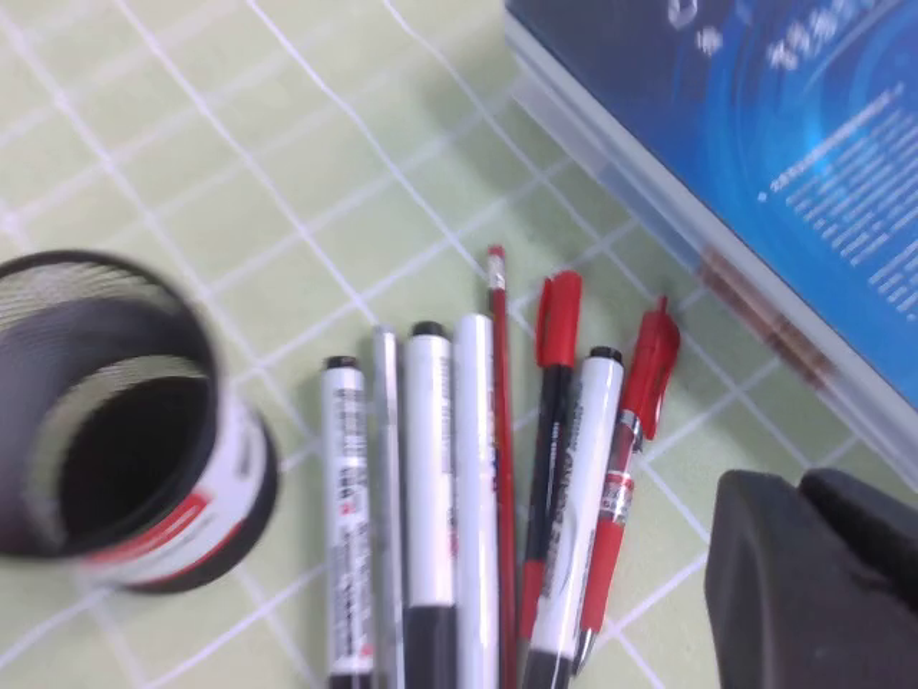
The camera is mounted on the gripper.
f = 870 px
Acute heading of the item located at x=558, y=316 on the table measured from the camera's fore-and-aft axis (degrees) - 9 degrees
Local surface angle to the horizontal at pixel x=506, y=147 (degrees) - 0 degrees
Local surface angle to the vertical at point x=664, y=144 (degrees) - 53 degrees
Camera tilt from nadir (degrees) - 22 degrees
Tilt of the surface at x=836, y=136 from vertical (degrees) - 70 degrees
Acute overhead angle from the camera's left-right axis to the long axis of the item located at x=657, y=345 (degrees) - 73 degrees
